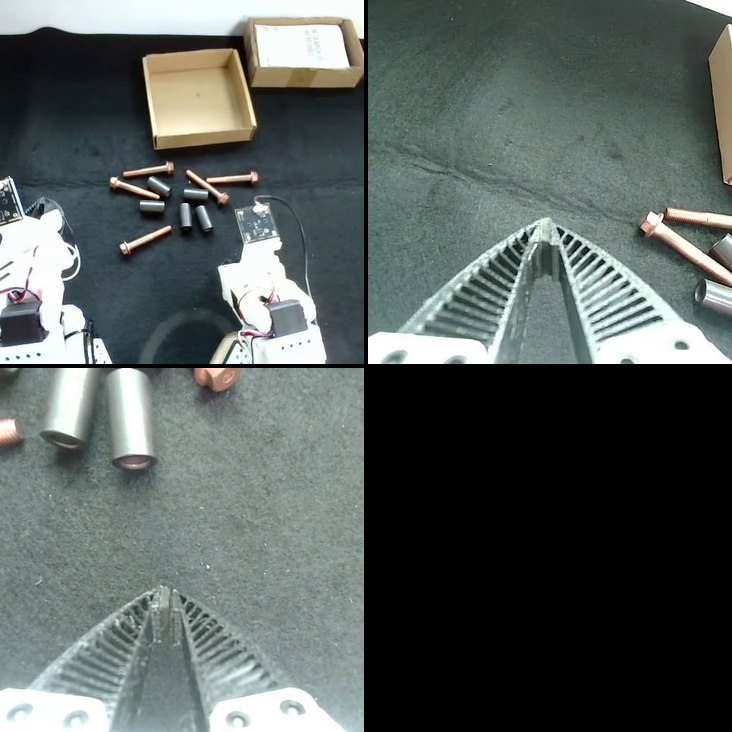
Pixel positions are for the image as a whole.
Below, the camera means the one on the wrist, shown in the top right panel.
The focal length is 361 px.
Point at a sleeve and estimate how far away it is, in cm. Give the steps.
Location: (724, 301)
Edge pixels: (720, 313), (730, 287)
Span in pixels = √((730 - 720)² + (313 - 287)²) = 28 px
Actual span ≈ 1.7 cm
Distance = focal length × actual span / span in pixels = 361 × 1.7 / 28 = 21.9 cm
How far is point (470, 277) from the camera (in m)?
0.096
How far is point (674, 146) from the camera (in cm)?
29.1
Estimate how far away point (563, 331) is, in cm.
20.1
